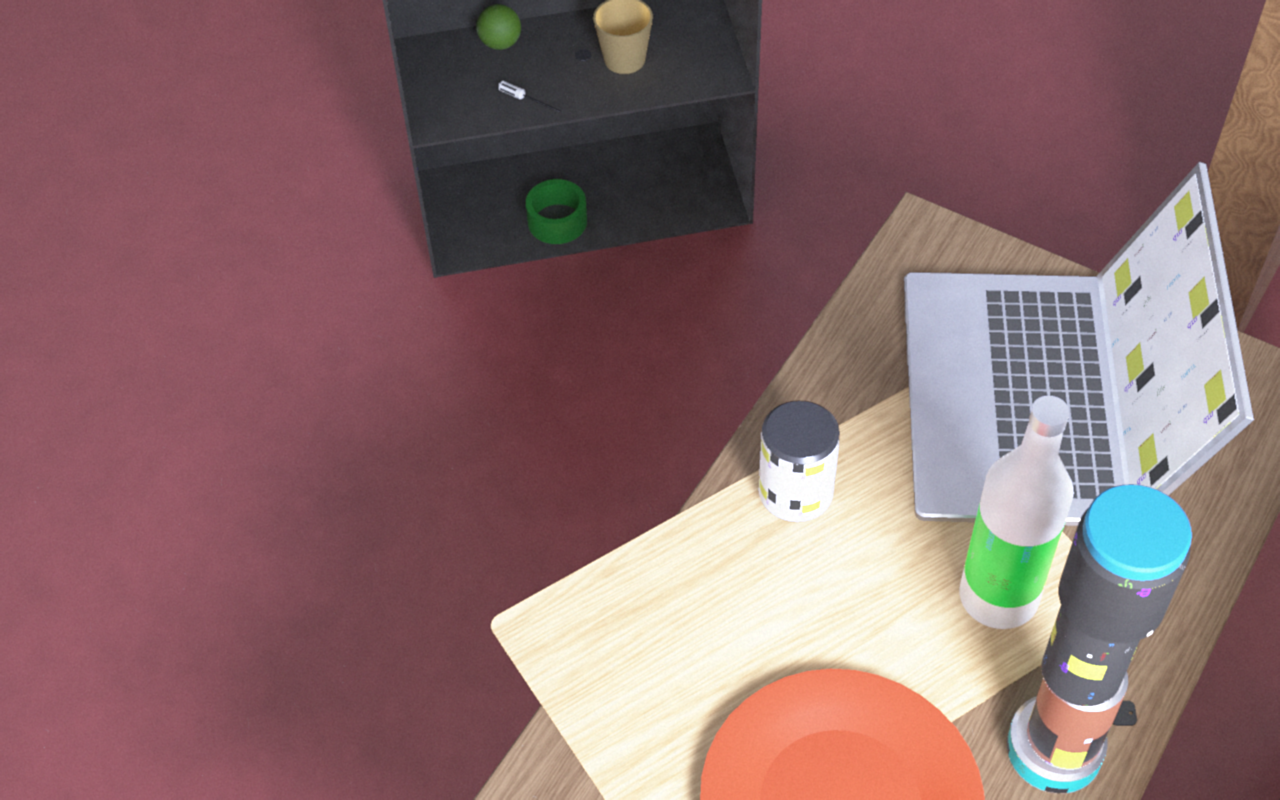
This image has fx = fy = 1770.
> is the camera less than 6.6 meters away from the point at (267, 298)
Yes.
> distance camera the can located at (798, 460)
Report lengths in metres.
1.66
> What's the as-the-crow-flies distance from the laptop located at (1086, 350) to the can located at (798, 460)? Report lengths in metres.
0.38
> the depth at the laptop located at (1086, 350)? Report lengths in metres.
1.85
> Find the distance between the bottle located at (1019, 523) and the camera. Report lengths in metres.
1.53
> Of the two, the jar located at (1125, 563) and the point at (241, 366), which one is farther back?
point at (241, 366)
